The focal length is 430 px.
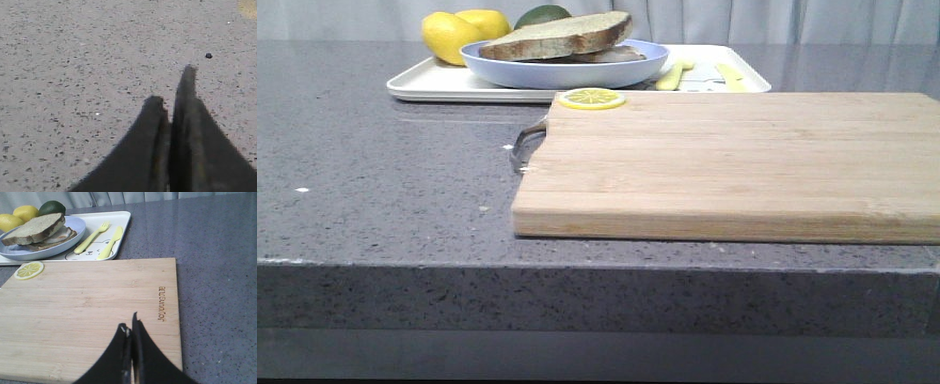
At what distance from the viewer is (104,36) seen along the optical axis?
0.344 m

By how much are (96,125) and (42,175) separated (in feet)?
0.148

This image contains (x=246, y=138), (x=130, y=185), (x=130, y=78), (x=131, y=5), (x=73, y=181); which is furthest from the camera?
(x=131, y=5)

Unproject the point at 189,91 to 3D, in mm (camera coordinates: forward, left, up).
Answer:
(120, -17, 1)

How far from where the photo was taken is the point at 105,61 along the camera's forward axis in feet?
1.018

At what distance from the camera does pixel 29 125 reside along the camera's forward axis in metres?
0.245

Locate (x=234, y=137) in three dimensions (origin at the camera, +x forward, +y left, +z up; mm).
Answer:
(253, -62, -24)

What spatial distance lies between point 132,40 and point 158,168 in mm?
256

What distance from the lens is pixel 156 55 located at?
32.6 centimetres

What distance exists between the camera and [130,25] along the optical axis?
36.8cm

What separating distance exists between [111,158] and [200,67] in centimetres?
23.8

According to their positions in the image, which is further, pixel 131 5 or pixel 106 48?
pixel 131 5

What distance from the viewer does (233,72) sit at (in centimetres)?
31.6

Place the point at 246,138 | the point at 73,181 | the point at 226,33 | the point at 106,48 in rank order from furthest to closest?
1. the point at 226,33
2. the point at 106,48
3. the point at 246,138
4. the point at 73,181

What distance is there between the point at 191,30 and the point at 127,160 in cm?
29.8

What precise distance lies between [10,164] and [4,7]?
0.189m

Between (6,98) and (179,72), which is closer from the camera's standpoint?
(6,98)

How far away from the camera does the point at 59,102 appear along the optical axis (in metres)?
0.265

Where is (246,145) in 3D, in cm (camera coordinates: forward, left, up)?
(24.8, -6.8, -2.8)

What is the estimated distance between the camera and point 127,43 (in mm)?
339

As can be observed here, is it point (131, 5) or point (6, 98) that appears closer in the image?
point (6, 98)

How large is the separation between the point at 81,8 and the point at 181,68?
0.124 metres

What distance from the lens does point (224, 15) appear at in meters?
0.411
